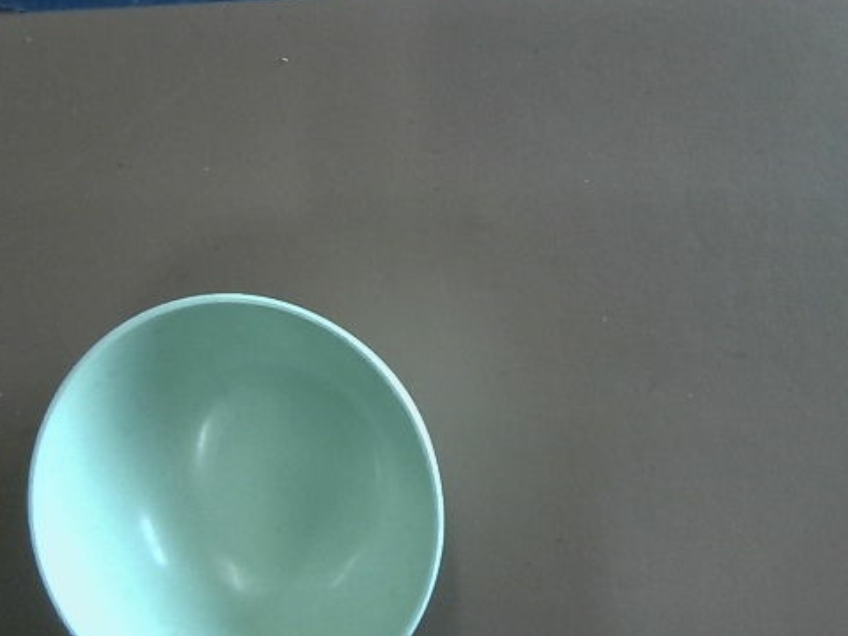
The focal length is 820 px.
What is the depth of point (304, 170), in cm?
30.8
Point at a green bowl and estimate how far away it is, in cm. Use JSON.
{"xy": [235, 486], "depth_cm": 30.1}
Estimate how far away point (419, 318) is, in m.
0.305
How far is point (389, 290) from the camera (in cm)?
30.6
